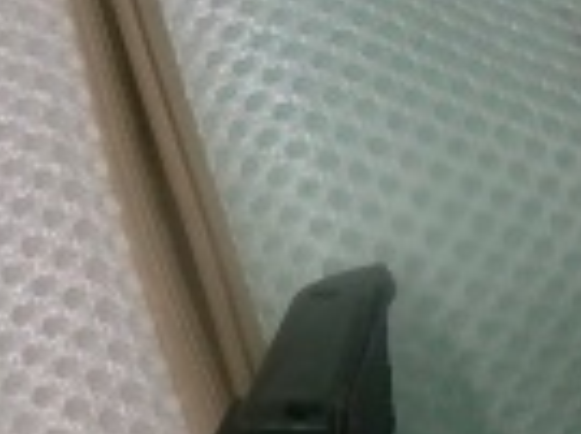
From the camera, how far is the zipper at (139, 139)? It's roughly 0.14 m from the lens.
Judging from the image, how far is point (273, 268) from the zipper at (139, 139)? 0.03 m or so.
Find the distance between point (475, 401) and the camera. That's 0.12 m.
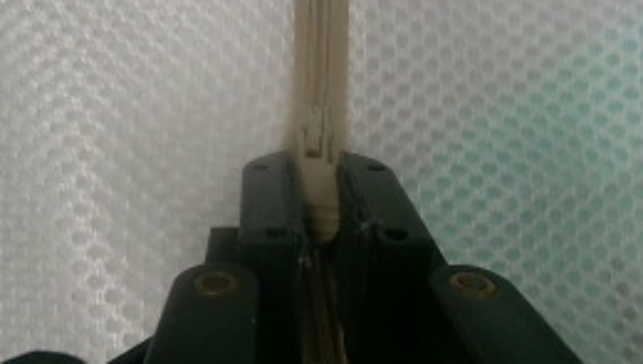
From the camera, how far is the closed zipper at (322, 16)? It's roughly 0.10 m from the lens.
Judging from the image, how far is point (466, 58) from the closed zipper at (322, 16)? 0.04 m or so.
Find the distance between point (438, 38) and the camera. That's 0.12 m.
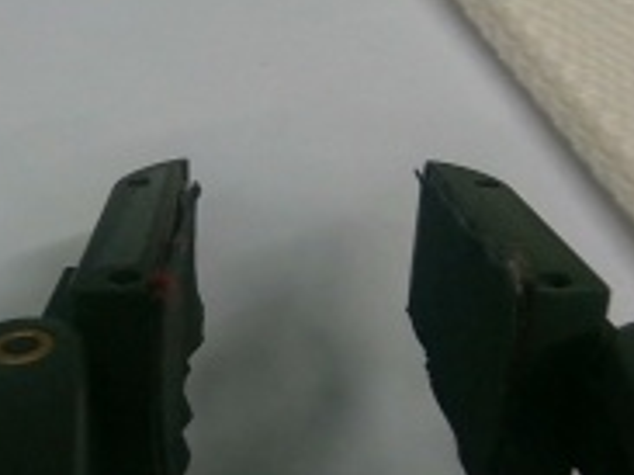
From the camera, how far is point (396, 348)? It's roughly 0.13 m from the lens.
Judging from the image, how far is point (455, 8) from point (396, 348)? 0.08 m or so.
Find the distance between point (310, 164) and the camera. That's 0.14 m.
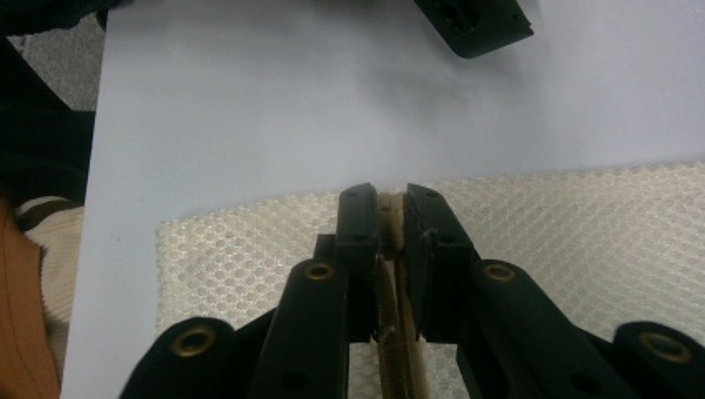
From the camera, how far is the cream cuff at (42, 241)? It's roughly 0.20 m from the lens.
Judging from the image, how far is the tan zipper strip at (388, 218) from the cream cuff at (42, 241)? 0.21 m or so.
Find the distance between point (478, 180) and the camera. That's 0.14 m.
